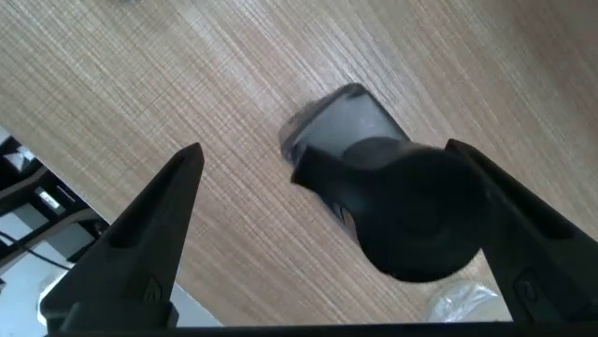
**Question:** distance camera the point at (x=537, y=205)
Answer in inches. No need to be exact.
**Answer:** 3

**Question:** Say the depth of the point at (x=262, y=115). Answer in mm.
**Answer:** 190

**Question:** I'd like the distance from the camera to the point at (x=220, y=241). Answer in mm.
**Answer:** 197

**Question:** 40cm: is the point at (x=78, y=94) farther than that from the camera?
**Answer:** No

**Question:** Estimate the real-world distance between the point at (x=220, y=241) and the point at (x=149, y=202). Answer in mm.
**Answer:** 115

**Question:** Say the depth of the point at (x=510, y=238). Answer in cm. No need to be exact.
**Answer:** 8

